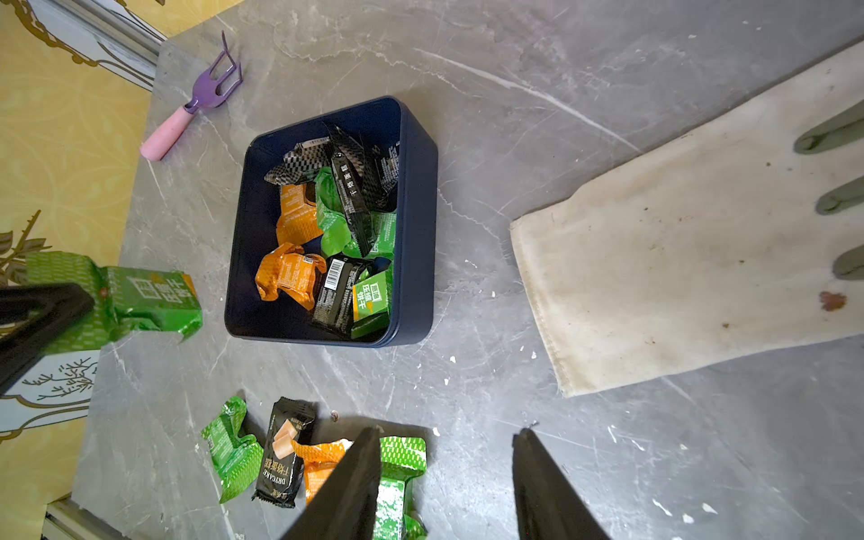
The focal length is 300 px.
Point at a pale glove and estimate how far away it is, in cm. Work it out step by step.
Location: (677, 243)
Opposite edges: (685, 133), (734, 357)
Apparent size = sqrt((734 - 685)^2 + (357 - 133)^2) = 229 px
True size: about 13.7 cm
Depth = focal length * true size / apparent size = 300 * 13.7 / 229 = 17.9 cm
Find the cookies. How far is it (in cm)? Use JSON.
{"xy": [337, 234], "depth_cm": 28.8}
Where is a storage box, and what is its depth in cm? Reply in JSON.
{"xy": [415, 224], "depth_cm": 24.6}
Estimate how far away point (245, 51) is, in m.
0.444
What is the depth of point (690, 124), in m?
0.211
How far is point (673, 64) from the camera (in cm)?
22.2
